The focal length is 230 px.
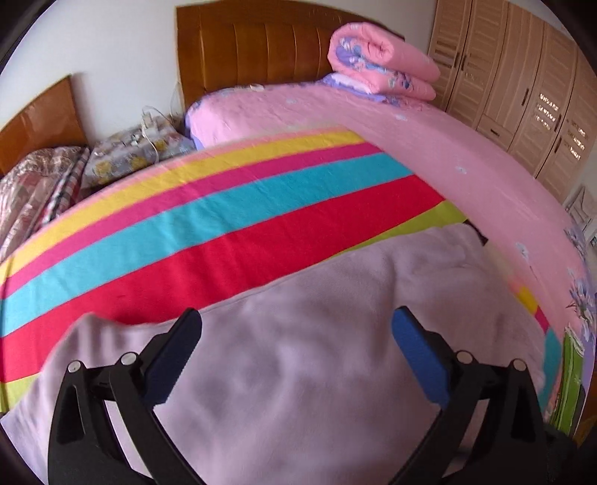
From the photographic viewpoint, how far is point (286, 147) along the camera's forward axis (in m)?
0.317

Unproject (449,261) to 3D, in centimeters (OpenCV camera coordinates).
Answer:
(13.4, 1.5, 17.1)

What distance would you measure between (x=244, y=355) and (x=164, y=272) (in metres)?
0.107

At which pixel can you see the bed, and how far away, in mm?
[466, 157], 672 mm

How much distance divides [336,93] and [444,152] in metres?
0.641

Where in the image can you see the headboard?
[254,52]

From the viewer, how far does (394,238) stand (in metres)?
0.181

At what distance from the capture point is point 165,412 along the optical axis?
9.6 centimetres

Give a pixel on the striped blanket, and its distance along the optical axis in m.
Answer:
[231, 224], 0.215 m

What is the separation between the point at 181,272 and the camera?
0.177 meters

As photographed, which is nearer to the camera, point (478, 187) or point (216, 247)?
point (216, 247)

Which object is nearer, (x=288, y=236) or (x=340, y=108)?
(x=288, y=236)

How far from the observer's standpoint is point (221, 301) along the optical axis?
156mm

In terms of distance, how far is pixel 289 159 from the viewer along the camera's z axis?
296 mm

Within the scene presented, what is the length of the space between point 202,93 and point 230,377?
1259 mm

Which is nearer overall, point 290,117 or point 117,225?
point 117,225

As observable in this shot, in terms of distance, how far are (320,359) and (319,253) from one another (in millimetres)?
98

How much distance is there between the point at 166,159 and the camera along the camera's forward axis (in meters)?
0.829

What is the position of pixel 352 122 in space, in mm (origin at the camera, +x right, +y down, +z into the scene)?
(190, -425, 704)

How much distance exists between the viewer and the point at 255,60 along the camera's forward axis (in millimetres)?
917
